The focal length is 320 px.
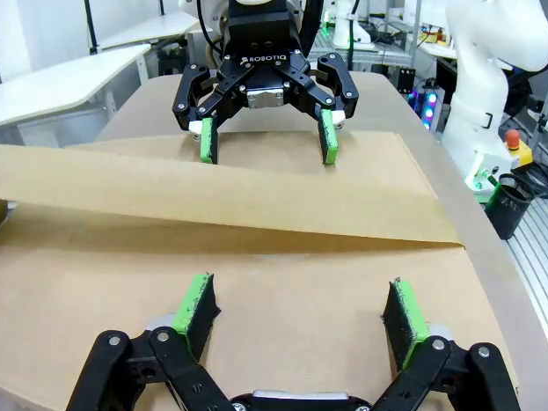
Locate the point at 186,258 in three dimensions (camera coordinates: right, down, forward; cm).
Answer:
(-5.0, 3.0, 17.6)

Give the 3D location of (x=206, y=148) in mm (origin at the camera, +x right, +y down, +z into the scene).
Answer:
(-49, -42, 226)

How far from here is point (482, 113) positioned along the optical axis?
0.499 metres

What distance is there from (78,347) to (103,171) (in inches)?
3.91

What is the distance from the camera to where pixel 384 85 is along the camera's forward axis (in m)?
0.656

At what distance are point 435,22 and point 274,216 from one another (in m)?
1.835

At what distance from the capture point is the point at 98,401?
66 millimetres

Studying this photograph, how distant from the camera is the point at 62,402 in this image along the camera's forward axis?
0.339ft

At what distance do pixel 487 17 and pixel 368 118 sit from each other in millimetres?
299

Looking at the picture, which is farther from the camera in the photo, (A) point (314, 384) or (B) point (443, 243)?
(B) point (443, 243)

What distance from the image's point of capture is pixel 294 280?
0.530 ft

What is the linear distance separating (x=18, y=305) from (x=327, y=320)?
0.177 m

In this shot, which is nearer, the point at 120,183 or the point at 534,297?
the point at 120,183

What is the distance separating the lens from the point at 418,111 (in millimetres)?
1924

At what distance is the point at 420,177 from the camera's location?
9.01 inches

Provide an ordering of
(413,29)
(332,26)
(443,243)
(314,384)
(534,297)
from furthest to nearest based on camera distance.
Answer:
(332,26), (413,29), (534,297), (443,243), (314,384)

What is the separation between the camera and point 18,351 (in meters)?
0.116

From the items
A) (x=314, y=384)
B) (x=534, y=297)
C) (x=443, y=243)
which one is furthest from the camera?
(x=534, y=297)

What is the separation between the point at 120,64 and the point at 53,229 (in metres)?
0.967

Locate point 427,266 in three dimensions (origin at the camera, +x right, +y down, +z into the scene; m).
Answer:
(0.086, 0.034, 0.164)

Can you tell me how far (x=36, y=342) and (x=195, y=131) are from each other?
0.183m

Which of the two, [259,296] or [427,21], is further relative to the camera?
[427,21]

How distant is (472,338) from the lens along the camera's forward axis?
0.126 metres
